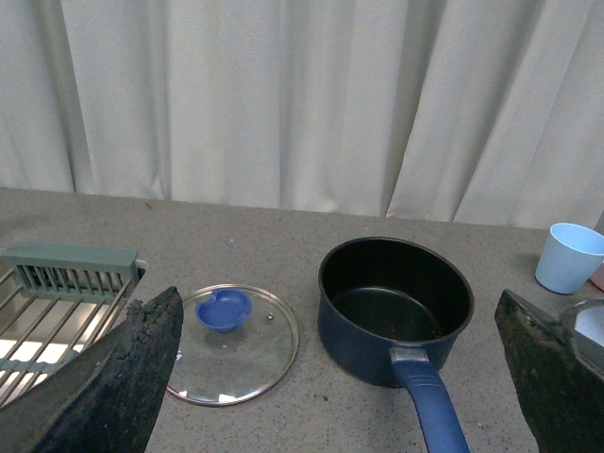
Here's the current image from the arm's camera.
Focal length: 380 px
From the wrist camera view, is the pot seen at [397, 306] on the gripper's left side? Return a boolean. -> false
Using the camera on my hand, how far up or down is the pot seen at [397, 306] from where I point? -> down by 26.7 cm
